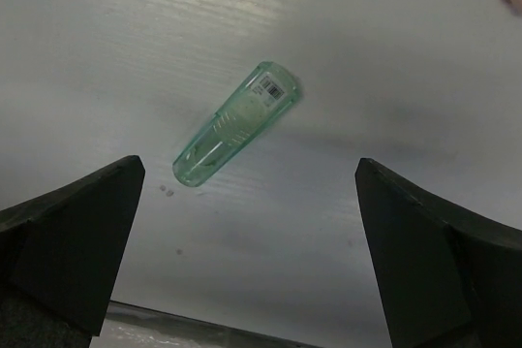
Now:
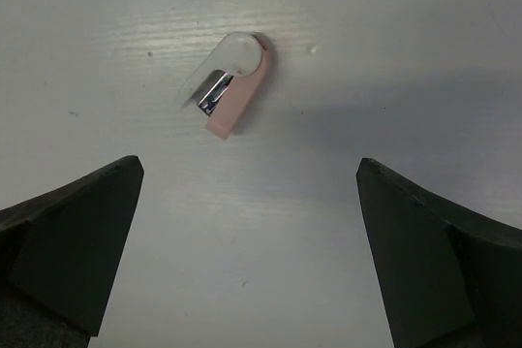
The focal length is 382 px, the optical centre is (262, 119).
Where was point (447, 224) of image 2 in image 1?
on the gripper
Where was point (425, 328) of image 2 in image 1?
on the gripper
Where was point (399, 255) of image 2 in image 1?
on the gripper
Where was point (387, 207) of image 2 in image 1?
on the gripper
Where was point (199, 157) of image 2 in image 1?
[457, 34]
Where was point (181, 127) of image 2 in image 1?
out of view
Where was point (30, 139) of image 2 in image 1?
out of view
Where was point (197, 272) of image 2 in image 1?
hidden
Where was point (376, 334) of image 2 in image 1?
out of view
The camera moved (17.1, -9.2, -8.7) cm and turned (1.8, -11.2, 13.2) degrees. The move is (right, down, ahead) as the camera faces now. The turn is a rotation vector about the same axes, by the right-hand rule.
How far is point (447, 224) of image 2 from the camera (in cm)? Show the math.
Same point in image 1: it moves with the camera, so can't triangulate
Depth ≈ 8.3 cm
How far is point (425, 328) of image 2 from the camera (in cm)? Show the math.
Same point in image 1: it moves with the camera, so can't triangulate
Depth ≈ 8.9 cm
